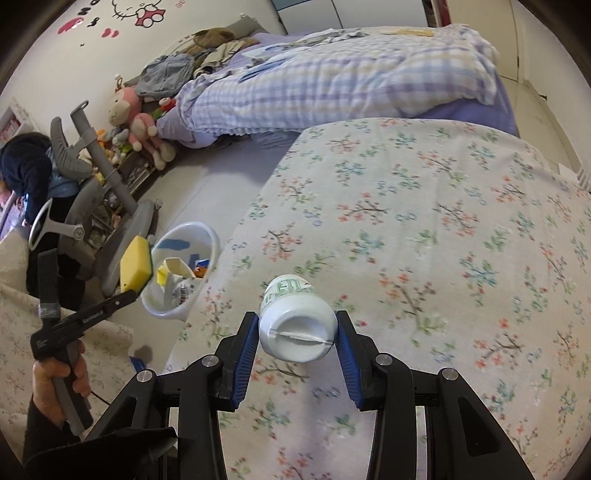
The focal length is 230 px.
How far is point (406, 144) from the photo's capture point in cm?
28.5

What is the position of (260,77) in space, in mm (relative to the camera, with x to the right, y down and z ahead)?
(-111, -541, 509)

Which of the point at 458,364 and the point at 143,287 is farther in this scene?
the point at 143,287

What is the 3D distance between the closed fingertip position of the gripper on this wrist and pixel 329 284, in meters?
0.104

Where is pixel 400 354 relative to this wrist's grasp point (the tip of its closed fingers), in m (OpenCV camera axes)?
(0.088, 0.045, 0.041)

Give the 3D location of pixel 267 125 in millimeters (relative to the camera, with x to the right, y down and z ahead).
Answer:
(-88, -401, 589)

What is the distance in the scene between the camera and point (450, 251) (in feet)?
0.643

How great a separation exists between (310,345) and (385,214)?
0.192 meters

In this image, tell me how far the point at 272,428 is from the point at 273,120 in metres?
0.680

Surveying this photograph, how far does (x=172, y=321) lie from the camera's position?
0.690 metres

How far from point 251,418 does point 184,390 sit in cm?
16.4

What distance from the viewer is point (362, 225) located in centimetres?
24.8

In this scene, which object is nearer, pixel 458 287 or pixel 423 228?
pixel 458 287

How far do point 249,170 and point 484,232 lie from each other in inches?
38.44

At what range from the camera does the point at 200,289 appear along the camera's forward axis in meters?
0.304

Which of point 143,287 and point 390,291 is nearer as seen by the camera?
point 390,291

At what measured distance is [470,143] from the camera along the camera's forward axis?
237 millimetres

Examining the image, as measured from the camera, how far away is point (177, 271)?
38.3 centimetres

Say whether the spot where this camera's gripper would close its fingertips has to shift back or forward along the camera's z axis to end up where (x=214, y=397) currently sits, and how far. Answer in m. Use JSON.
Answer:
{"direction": "back", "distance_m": 0.066}

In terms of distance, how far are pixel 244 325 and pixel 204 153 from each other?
1.504 meters

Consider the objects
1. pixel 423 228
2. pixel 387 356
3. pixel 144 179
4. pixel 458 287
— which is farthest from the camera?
pixel 144 179

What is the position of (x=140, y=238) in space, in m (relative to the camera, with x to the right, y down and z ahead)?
(-0.245, -0.034, 0.294)

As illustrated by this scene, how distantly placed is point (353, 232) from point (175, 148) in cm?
159.8

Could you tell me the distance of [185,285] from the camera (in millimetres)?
367

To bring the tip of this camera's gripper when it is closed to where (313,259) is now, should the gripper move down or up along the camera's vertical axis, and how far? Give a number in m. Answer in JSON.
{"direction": "up", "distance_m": 0.037}

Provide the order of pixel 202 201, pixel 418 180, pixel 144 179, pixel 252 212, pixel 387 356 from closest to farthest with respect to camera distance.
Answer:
pixel 387 356 < pixel 418 180 < pixel 252 212 < pixel 202 201 < pixel 144 179

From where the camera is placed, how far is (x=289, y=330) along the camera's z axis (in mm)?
105
